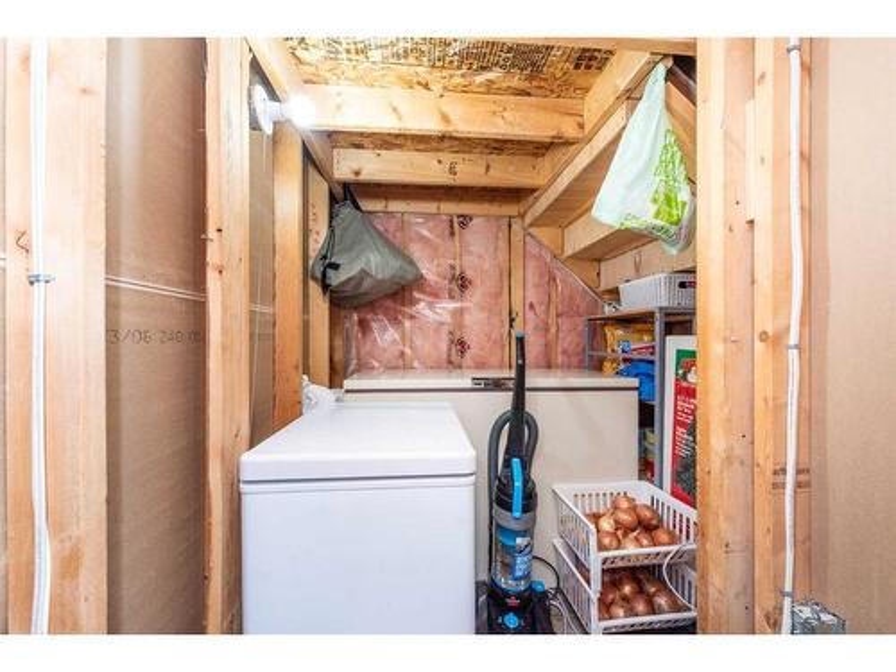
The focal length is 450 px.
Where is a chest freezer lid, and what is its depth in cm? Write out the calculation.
Location: (484, 380)
Edges: (344, 384), (635, 380)
Apparent size = sqrt((635 - 344)**2 + (384 - 380)**2) = 291 px
True size ~ 114.3 cm
Distance from the camera = focal length * true size / apparent size = 450 * 114.3 / 291 = 176.8 cm
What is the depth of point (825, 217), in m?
0.940
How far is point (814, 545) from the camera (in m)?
0.970
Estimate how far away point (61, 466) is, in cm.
70.5
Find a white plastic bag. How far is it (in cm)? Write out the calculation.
Location: (649, 176)
Edges: (651, 72), (651, 235)
Apparent size = 235 - 72 = 163 px
True size ~ 45.4 cm
Distance from the camera = focal length * true size / apparent size = 450 * 45.4 / 163 = 125.3 cm
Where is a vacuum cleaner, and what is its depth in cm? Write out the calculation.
Location: (513, 518)
Edges: (516, 332), (516, 633)
Apparent size = 633 - 332 = 301 px
True size ~ 98.1 cm
Distance from the camera = focal length * true size / apparent size = 450 * 98.1 / 301 = 146.7 cm
